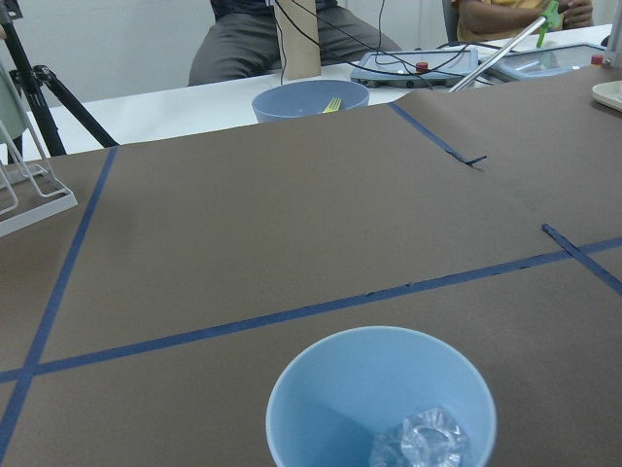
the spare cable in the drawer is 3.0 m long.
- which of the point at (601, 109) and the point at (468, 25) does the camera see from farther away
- the point at (468, 25)
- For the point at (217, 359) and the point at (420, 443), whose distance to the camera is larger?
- the point at (217, 359)
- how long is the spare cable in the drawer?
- the spare cable in the drawer is 3.0 m long.
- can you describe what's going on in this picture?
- a mostly clear work surface is marked off with strips of tape, with a rounded container close to the camera and another one near the far edge. there's a white wire rack and part of a black tripod on the left. a couple of people are partly visible in the background, near some cables and clear-looking containers.
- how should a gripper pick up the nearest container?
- pinch it gently by the rim and keep it upright so the crumpled clear thing inside doesn't fall out.
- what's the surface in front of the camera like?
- a brown tabletop with blue tape lines
